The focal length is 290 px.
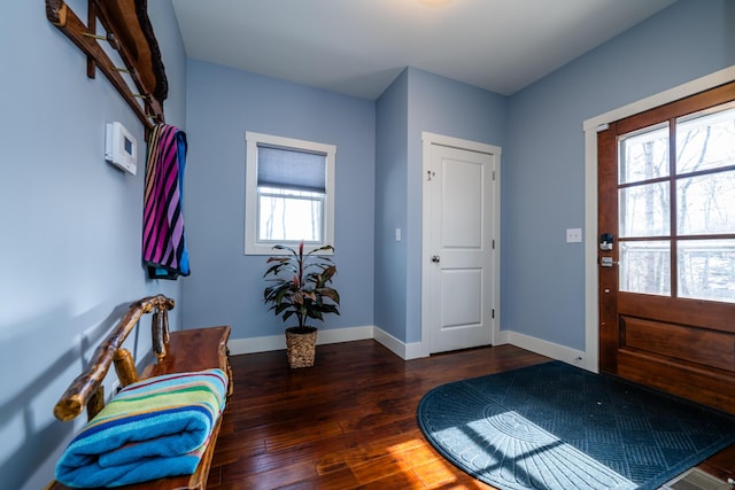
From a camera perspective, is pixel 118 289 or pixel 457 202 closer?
pixel 118 289

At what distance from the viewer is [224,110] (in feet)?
8.93

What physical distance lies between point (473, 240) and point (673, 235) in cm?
143

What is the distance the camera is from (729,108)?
1.76 m

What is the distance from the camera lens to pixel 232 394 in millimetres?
1980

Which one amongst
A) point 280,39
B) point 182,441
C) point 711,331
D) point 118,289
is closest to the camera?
point 182,441

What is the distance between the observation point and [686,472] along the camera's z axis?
128cm

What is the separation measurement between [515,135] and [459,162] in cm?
76

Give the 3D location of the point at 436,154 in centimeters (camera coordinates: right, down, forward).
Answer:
(68, -89, 283)

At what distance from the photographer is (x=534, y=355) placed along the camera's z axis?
2791mm

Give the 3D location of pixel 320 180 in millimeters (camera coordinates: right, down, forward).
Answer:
(-501, -692, 3113)

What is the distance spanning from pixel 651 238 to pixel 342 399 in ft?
8.01

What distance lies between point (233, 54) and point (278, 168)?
1.03 meters

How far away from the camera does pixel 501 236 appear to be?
316 centimetres

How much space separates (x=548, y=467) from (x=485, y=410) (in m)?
0.48

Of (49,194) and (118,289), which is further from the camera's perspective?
(118,289)

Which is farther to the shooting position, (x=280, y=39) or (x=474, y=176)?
(x=474, y=176)

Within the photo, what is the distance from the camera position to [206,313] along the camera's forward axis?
104 inches

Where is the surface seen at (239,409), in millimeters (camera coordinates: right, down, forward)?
(-795, 1020, 1797)

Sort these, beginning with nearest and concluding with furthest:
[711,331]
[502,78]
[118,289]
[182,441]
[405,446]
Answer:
[182,441] → [118,289] → [405,446] → [711,331] → [502,78]

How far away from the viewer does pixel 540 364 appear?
254 centimetres

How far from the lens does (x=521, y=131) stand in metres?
3.05

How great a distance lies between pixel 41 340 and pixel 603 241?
10.4ft
